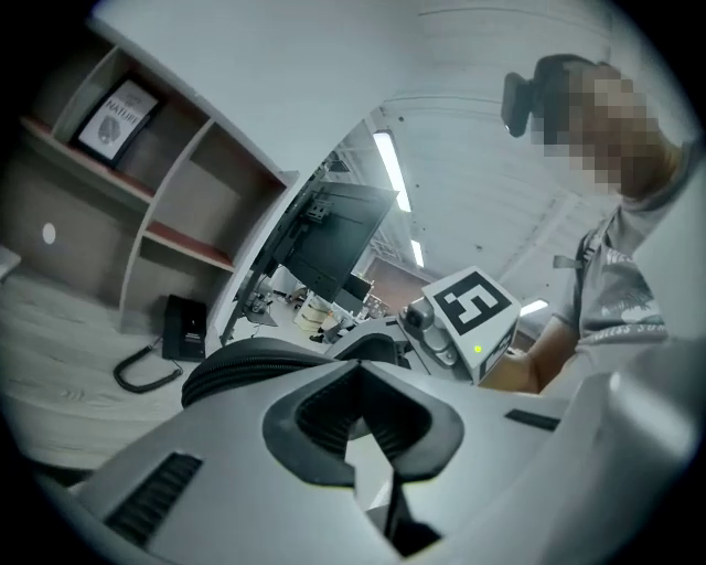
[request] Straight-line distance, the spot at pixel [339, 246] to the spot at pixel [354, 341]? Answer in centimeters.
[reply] Best guess: 76.5 cm.
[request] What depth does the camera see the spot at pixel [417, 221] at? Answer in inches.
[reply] It's 125.2 in away.
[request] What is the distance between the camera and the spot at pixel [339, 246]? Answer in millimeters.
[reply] 891 mm, roughly.
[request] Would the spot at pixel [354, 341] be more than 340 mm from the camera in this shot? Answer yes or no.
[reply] No
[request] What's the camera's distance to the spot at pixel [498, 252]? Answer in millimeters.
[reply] About 2381 mm.
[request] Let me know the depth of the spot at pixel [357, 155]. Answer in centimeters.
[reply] About 216.7 cm from the camera.
